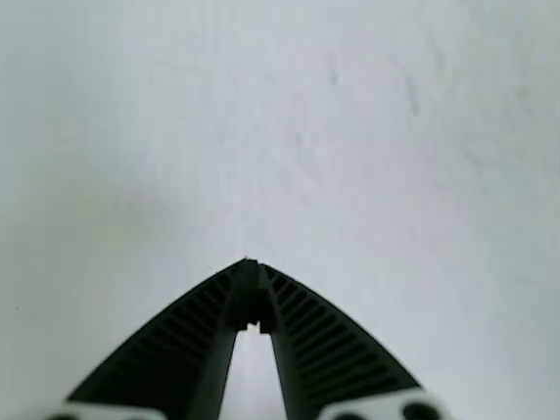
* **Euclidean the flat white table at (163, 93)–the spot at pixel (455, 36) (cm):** 15.8
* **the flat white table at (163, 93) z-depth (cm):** 25.2
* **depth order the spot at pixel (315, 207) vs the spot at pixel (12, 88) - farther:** spot at pixel (12, 88)
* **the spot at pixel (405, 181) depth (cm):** 22.3
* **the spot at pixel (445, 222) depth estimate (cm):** 21.8
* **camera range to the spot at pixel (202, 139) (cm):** 24.6
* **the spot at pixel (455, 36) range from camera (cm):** 22.2
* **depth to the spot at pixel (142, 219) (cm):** 25.0
